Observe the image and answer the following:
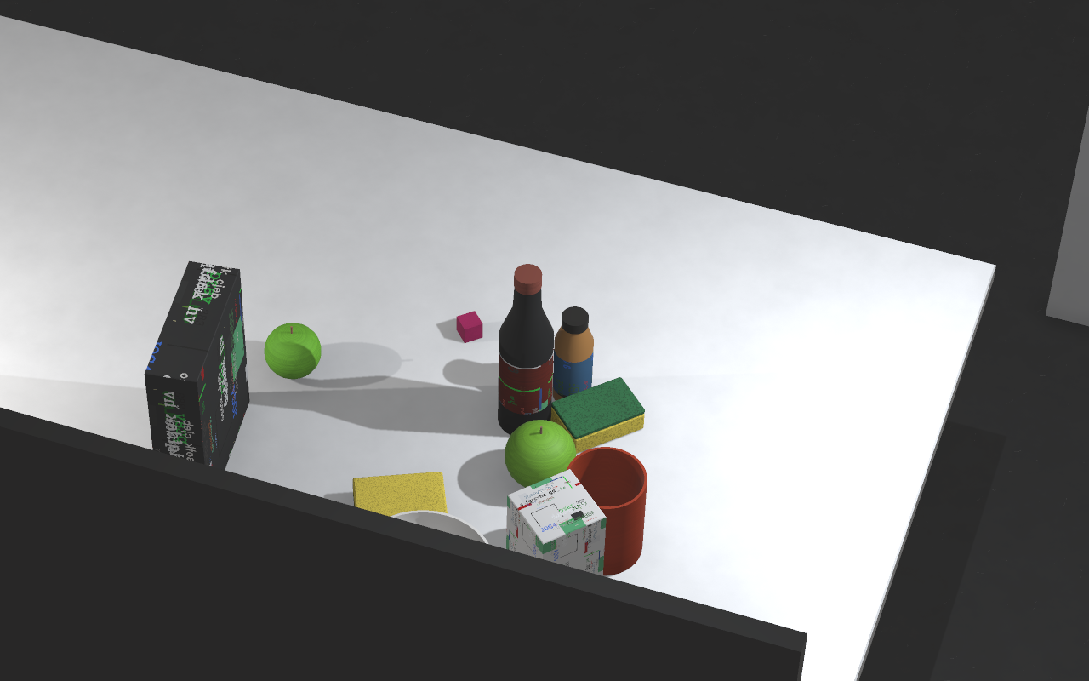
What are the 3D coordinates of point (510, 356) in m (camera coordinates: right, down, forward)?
(-0.037, 0.017, 3.269)

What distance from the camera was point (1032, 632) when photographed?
4382 mm

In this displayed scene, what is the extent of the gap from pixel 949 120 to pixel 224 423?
7.155 feet

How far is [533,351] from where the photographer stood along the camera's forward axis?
3.258 metres

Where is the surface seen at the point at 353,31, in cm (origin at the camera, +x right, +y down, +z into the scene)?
(-33.4, -54.1, 525.9)

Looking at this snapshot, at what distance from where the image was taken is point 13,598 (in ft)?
9.014

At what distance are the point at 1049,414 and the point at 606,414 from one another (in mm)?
1513

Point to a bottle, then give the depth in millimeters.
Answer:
(573, 354), 3327 millimeters

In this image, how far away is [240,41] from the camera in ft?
17.171

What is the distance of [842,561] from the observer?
127.84 inches

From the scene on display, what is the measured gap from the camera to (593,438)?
333.8 centimetres

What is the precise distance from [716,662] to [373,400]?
39.49 inches

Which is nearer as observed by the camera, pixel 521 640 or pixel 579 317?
pixel 521 640

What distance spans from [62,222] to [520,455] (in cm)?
68.4

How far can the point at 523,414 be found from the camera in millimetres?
3329

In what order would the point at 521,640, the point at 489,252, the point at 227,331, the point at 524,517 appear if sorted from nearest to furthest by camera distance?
the point at 521,640
the point at 524,517
the point at 227,331
the point at 489,252

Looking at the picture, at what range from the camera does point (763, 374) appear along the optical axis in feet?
11.263

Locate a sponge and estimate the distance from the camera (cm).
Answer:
[599, 414], 334.3 cm

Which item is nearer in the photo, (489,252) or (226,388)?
(226,388)
